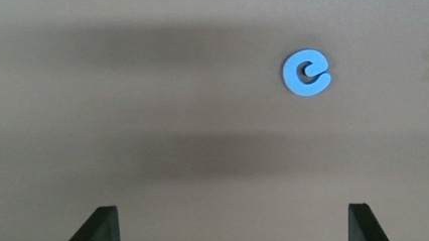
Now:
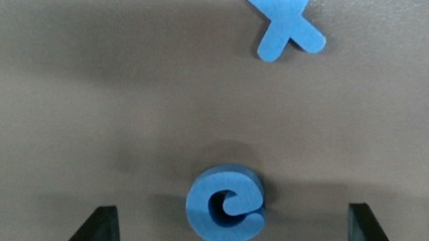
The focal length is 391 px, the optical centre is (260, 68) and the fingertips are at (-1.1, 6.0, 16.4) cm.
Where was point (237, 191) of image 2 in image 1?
[312, 61]
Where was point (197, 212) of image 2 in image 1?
[290, 77]
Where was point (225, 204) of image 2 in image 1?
[306, 69]
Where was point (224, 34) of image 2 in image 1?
out of view
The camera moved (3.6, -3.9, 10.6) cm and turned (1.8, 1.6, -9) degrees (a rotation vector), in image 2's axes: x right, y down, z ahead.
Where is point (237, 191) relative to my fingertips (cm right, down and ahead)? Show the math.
Match in image 1: (312, 61)
Lens distortion: small
Corrected for the turn = (312, 61) rotated by (-1.8, -1.6, 9) degrees = (300, 81)
Shift in y = 81 - 191 = -110 px
Pixels from centre = 81 - 68 = 13 px
Depth = (focal length * move down - pixels from centre * move ahead) / shift = (391 * (-3.9) - 13 * 10.6) / (-110) = (-1524.9 - 137.8) / (-110) = -1662.7 / (-110) = 15.1 cm
Right of the camera = (x - centre x) * depth / focal length = (237 - 260) * 15.1 / 391 = -0.9 cm
Down from the camera = (y - centre y) * depth / focal length = (191 - 68) * 15.1 / 391 = 4.8 cm
From the fingertips = (right, down, depth) - fingertips = (-0.9, 4.8, 15.1) - (-1.1, 6.0, 16.4) = (0.2, -1.2, -1.3) cm
Is that point where the fingertips would close? maybe
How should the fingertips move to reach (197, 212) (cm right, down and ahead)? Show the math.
Match in image 1: (290, 77)
Lens distortion: small
Corrected for the turn = (290, 77) rotated by (-1.8, -1.6, 9) degrees = (276, 93)
Shift in y = 93 - 212 = -119 px
Pixels from centre = 93 - 68 = 25 px
Depth = (focal length * move down - pixels from centre * move ahead) / shift = (391 * (-3.9) - 25 * 10.6) / (-119) = (-1524.9 - 265) / (-119) = -1789.9 / (-119) = 15.0 cm
Right of the camera = (x - centre x) * depth / focal length = (197 - 260) * 15.0 / 391 = -2.4 cm
Down from the camera = (y - centre y) * depth / focal length = (212 - 68) * 15.0 / 391 = 5.5 cm
From the fingertips = (right, down, depth) - fingertips = (-2.4, 5.5, 15.0) - (-1.1, 6.0, 16.4) = (-1.3, -0.5, -1.4) cm
Is that point where the fingertips would close? yes
